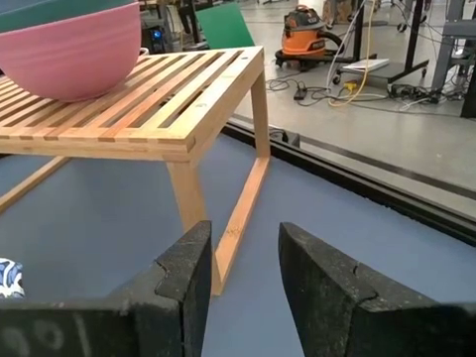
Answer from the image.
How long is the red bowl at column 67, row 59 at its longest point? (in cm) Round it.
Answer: 12 cm
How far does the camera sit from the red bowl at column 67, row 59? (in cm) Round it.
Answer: 27 cm
